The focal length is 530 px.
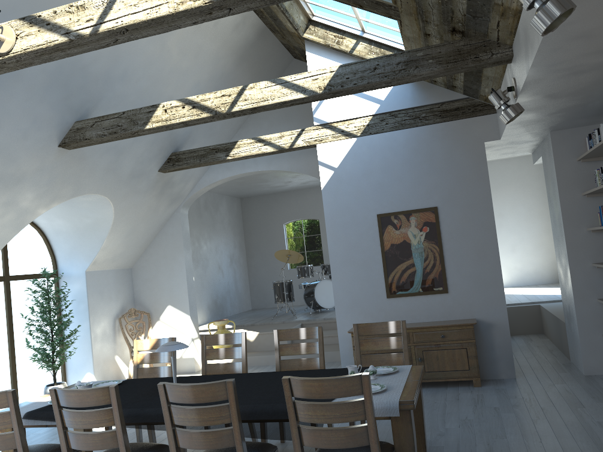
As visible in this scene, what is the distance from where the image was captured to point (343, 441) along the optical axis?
272cm

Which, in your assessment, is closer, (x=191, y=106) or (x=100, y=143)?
(x=191, y=106)

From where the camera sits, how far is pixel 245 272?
1383 cm

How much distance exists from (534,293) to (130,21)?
30.6ft

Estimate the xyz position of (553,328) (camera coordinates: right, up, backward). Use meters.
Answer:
(3.63, -1.47, -7.66)

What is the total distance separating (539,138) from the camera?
644cm

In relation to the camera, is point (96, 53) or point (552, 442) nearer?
point (552, 442)

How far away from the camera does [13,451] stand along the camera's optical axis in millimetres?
3878

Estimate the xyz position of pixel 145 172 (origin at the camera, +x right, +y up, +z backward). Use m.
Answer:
(-2.15, 0.74, -7.32)

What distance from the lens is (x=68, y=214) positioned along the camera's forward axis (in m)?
7.50

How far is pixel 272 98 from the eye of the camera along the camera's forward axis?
4983mm

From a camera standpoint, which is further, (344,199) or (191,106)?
(344,199)

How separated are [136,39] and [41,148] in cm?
275

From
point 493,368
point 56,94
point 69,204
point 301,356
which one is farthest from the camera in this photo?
point 301,356

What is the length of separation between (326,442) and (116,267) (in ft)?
21.9

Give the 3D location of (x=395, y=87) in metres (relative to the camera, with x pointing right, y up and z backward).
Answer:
(1.17, 1.72, -6.63)

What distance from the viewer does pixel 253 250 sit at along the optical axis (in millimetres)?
13960

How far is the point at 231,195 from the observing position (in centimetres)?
1328

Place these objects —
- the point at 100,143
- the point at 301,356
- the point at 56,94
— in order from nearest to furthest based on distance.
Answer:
1. the point at 56,94
2. the point at 100,143
3. the point at 301,356

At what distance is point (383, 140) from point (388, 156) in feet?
0.68

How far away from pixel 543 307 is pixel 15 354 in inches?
307

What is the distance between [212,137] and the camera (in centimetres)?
809

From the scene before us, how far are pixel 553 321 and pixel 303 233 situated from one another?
7.16 m
